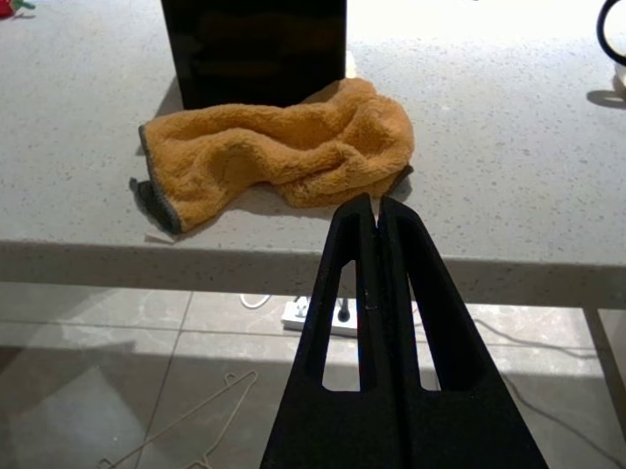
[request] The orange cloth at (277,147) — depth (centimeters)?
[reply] 36.2 centimeters
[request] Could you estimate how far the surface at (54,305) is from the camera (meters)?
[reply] 1.625 meters
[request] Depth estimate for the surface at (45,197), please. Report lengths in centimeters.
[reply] 38.1 centimeters
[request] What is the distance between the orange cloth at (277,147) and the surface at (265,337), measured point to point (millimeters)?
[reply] 1191 millimeters
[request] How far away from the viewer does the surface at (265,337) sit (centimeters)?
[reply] 150.2 centimeters
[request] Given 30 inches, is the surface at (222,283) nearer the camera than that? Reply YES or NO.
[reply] YES
